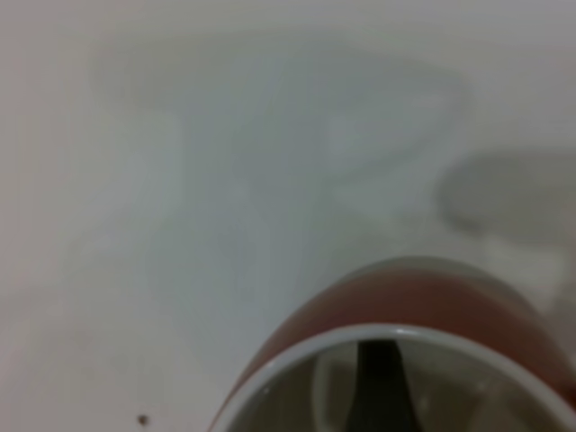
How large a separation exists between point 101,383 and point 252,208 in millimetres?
85

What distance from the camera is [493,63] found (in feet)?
0.527

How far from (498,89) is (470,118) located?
0.036 feet

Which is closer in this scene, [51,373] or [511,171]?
[511,171]

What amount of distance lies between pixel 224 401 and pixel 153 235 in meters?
0.062

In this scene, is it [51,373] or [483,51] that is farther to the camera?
[51,373]

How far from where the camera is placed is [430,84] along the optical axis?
0.166 meters

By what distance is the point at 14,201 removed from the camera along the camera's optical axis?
0.206m

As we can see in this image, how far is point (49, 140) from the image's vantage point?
204 millimetres

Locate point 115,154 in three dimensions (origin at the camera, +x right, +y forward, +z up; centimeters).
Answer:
(-5.9, 19.5, 2.4)

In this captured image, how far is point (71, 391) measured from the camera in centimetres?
20.2

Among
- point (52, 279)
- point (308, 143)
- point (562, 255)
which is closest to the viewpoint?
point (562, 255)

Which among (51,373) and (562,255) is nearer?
(562,255)

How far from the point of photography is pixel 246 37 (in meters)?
0.182

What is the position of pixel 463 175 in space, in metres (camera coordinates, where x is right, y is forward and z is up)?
(0.054, 0.163, 0.013)

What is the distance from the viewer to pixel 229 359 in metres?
0.184

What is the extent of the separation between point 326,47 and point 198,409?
5.01 inches

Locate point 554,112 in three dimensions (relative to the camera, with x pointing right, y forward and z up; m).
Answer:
(0.077, 0.156, 0.031)

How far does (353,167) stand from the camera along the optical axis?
0.565ft

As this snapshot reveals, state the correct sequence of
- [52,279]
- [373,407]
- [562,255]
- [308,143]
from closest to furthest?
[373,407], [562,255], [308,143], [52,279]

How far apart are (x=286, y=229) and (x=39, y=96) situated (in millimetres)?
106

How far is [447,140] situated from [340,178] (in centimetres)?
3.4

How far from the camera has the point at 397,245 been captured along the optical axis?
0.169 metres
